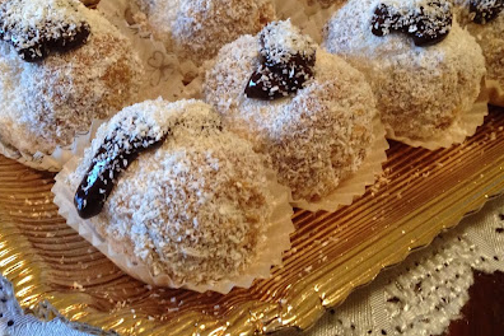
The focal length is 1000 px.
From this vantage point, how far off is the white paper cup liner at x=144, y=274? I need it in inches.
Close to 8.9 in.
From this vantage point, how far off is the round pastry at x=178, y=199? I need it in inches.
Close to 8.6 in.
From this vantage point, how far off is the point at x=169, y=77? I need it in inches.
Close to 11.0 in.
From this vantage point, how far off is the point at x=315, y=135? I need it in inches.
Close to 9.4 in.
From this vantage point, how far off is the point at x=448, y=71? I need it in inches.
Close to 10.1 in.
